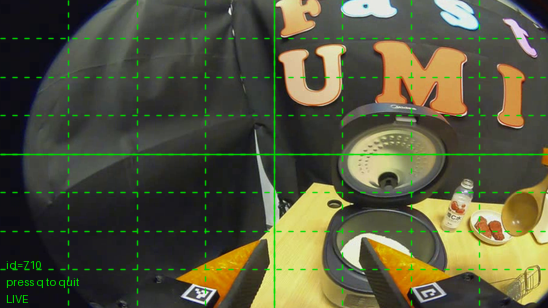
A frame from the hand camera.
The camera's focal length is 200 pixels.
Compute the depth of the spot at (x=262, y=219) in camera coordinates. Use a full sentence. Looking through the camera, the spot at (x=262, y=219) is about 126.9 cm away.
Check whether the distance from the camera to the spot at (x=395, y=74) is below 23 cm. no
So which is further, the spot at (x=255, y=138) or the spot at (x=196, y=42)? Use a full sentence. Given the spot at (x=255, y=138) and the spot at (x=196, y=42), the farther one from the lens is the spot at (x=255, y=138).
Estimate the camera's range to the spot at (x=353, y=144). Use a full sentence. In this image, the depth of the spot at (x=353, y=144) is roughly 29.9 cm.
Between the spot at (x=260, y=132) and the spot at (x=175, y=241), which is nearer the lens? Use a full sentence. In the comparison between the spot at (x=175, y=241) and the spot at (x=260, y=132), the closer to the camera is the spot at (x=175, y=241).
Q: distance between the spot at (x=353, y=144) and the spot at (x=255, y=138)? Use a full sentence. A string stretched from the spot at (x=353, y=144) to the spot at (x=255, y=138) would measure 85.0 cm.
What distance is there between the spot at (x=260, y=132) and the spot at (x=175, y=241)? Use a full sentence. The segment joining the spot at (x=260, y=132) and the spot at (x=175, y=241) has a length of 77.6 cm.
